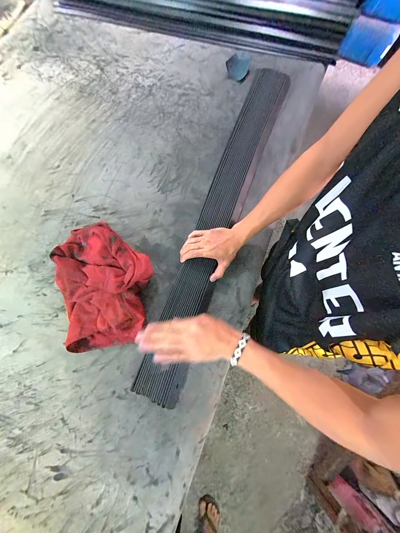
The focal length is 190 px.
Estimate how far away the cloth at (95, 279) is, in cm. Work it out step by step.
Opposite edges: (101, 222), (101, 348)
True size ~ 31.9 cm
Apparent size = 348 - 222 = 126 px
Depth = focal length * true size / apparent size = 190 * 31.9 / 126 = 48.1 cm
